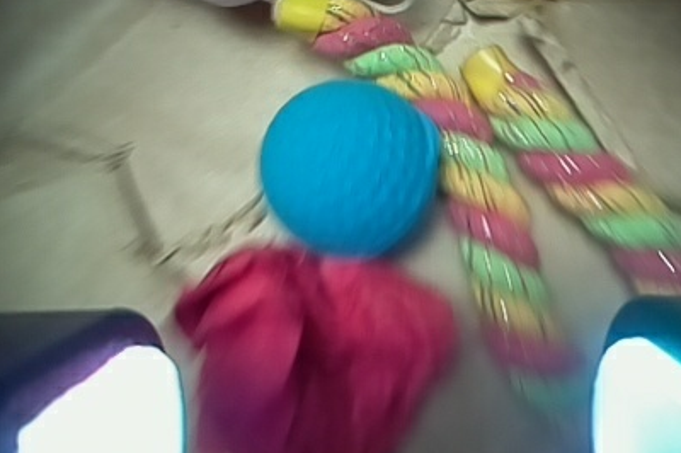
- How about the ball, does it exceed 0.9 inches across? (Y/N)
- Y
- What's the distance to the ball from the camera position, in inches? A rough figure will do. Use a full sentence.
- The estimated depth of the ball from the camera is 5 inches.
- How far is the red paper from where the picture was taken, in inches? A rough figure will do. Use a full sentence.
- The red paper lies at roughly 4 inches from the camera.
